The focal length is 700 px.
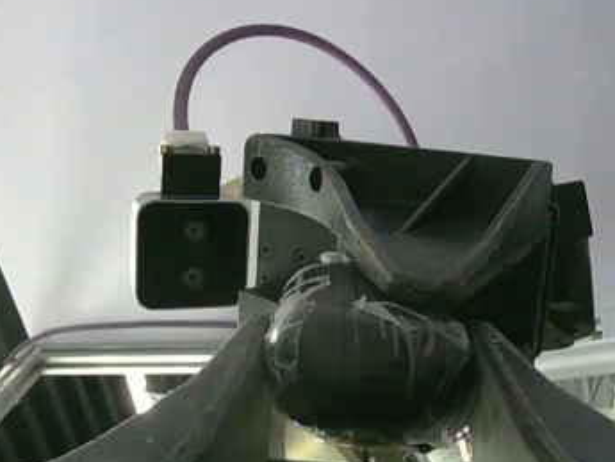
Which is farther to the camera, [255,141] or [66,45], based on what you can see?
[66,45]

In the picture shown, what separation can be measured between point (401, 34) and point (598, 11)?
0.192 metres

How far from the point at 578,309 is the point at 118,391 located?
11.006ft

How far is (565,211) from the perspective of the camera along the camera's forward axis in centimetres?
35.0

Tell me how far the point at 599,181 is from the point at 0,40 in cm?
67.4

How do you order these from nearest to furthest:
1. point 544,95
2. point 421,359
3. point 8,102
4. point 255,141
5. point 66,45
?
point 421,359, point 255,141, point 544,95, point 66,45, point 8,102

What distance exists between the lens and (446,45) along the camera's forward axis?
0.693 meters

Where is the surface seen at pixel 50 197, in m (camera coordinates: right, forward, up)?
(-0.312, 0.891, 0.042)

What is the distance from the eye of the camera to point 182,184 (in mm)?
273

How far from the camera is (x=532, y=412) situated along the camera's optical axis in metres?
0.085

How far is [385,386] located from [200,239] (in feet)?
0.539

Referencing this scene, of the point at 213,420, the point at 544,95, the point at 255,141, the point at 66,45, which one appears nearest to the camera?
the point at 213,420

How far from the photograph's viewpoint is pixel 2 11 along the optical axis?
787 millimetres

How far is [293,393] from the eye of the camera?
9.9 cm

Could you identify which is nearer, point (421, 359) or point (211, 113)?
point (421, 359)

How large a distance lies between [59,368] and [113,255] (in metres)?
0.202

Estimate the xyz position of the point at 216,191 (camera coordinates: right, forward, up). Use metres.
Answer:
(-0.035, 0.277, 0.015)

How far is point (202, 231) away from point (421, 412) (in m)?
0.165

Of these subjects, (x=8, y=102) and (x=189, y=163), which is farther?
(x=8, y=102)

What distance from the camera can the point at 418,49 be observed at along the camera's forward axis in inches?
27.61

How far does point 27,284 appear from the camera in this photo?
96.8 cm

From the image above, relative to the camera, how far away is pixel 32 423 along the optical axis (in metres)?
2.879

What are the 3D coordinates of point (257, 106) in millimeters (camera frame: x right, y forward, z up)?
(-53, 772, 136)
